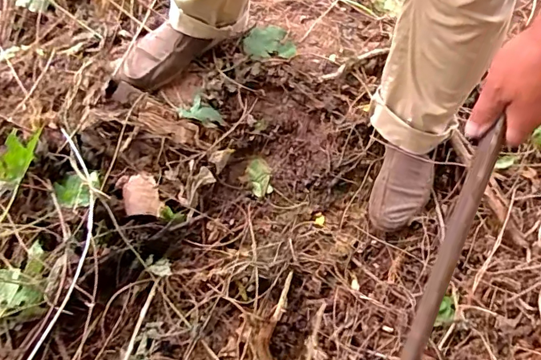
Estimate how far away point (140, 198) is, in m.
0.739
